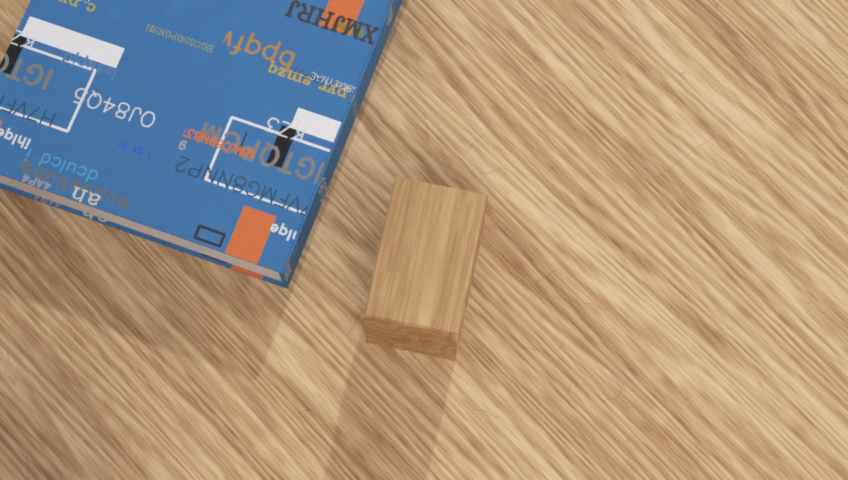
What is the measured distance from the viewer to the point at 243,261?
0.69 m

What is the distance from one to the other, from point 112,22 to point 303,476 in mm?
213

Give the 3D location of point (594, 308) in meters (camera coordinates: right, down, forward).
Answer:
(0.073, 0.029, 0.699)

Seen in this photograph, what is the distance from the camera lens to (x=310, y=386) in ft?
2.26

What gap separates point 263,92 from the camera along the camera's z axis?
701 mm

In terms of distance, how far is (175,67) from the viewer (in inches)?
27.72

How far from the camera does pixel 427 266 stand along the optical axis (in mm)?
655

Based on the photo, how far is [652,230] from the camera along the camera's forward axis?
709 millimetres

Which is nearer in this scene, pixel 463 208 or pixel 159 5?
pixel 463 208

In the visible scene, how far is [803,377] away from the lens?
2.265ft

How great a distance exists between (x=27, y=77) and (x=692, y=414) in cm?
31.8

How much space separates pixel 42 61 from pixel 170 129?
0.07 meters

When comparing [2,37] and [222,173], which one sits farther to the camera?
[2,37]

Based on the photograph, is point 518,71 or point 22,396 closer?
point 22,396

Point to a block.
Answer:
[424, 268]

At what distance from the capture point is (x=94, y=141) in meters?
0.69

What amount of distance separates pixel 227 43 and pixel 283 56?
2.5 cm

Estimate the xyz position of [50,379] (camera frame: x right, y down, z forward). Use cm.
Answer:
(-15.7, 5.9, 68.8)
